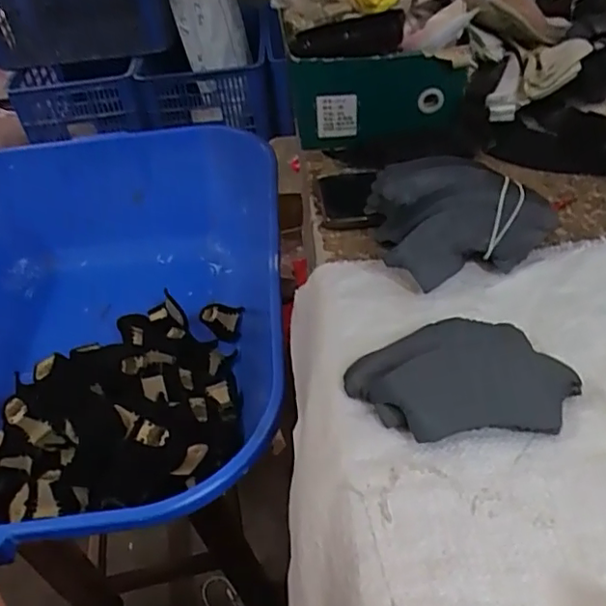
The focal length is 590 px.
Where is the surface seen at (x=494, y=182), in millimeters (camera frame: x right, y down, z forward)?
(147, -92, 451)

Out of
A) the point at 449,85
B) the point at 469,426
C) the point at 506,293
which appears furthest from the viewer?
the point at 449,85

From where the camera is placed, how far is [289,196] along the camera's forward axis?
3.946ft

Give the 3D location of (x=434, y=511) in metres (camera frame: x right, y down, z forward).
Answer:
(0.072, 0.114, 0.322)

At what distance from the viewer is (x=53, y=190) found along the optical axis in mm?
869

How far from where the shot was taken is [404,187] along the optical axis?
1.515ft

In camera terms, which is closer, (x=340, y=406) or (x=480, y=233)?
(x=340, y=406)

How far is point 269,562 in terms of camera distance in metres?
1.046

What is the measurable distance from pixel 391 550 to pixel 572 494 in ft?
0.355

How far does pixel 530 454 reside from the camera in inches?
13.76

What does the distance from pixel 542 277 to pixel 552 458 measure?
16.5 cm

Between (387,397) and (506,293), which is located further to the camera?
(506,293)

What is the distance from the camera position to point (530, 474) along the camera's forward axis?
0.340 m

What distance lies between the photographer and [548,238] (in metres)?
0.496

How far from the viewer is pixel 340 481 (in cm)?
34.7

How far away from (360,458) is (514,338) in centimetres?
13.7

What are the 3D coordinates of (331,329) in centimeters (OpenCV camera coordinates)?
(2.1, 2.0, 43.6)

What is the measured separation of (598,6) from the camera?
68.7 centimetres

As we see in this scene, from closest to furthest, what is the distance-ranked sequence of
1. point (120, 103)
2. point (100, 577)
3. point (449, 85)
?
point (449, 85)
point (100, 577)
point (120, 103)

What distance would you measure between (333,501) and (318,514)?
0.039 ft

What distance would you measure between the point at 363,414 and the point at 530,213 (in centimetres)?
20.9

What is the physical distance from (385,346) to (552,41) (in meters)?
0.498

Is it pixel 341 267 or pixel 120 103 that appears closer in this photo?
pixel 341 267
